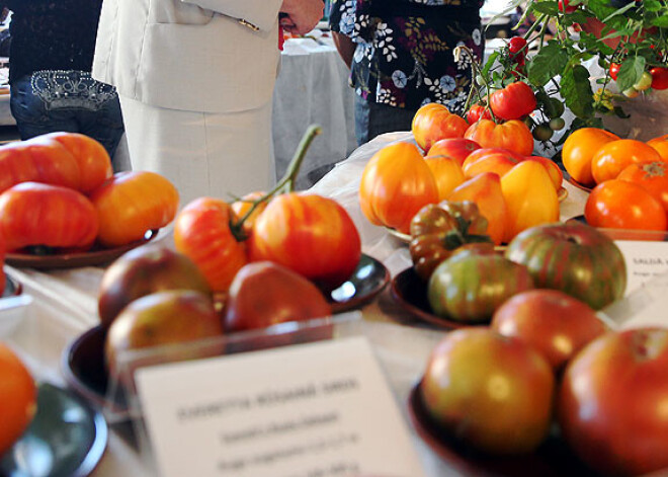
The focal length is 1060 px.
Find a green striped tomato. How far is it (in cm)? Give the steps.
Pixel: (572, 261)
Edge pixels: (514, 238), (625, 283)
Span in the image = sqrt((625 - 514)^2 + (283 - 238)^2) = 120 px
True span: about 9.3 cm
Depth = focal length * true span / span in the image = 1060 * 9.3 / 120 = 82.2 cm
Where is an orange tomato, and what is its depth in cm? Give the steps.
Pixel: (211, 240)
Edge pixels: (192, 201), (229, 287)
Span in the image = sqrt((229 - 192)^2 + (287 - 201)^2) = 94 px
True span: about 7.6 cm
Depth = focal length * true span / span in the image = 1060 * 7.6 / 94 = 85.7 cm
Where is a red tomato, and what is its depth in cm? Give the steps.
Pixel: (489, 391)
Edge pixels: (431, 351), (548, 430)
Span in the image = sqrt((548 - 431)^2 + (430 - 351)^2) = 141 px
True span: about 8.8 cm
Depth = focal length * true span / span in the image = 1060 * 8.8 / 141 = 66.2 cm
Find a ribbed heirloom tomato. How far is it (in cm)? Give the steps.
Pixel: (308, 238)
Edge pixels: (257, 218), (358, 258)
Span in the image = sqrt((358 - 257)^2 + (258 - 218)^2) = 109 px
True span: about 8.8 cm
Depth = focal length * true span / span in the image = 1060 * 8.8 / 109 = 85.6 cm
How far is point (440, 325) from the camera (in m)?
0.831
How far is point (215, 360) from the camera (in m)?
0.643
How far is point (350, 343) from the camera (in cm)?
67.0
